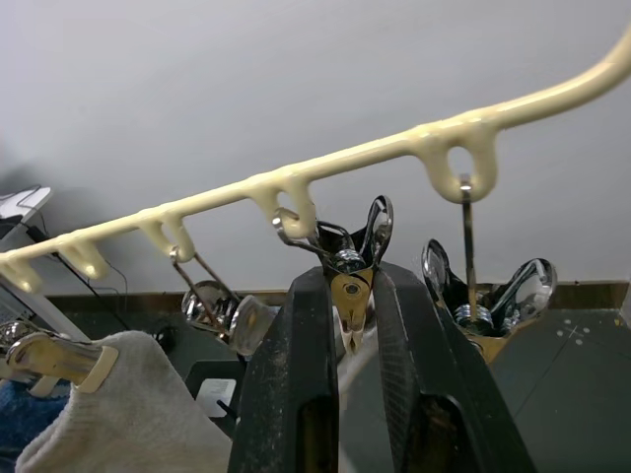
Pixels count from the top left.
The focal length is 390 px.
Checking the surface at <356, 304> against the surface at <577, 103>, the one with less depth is the surface at <577, 103>.
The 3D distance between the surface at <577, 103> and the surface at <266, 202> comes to 3.0 inches.
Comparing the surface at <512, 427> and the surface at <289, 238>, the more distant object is the surface at <289, 238>.
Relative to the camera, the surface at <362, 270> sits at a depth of 4.1 inches.
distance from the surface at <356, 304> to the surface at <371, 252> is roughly 0.6 inches
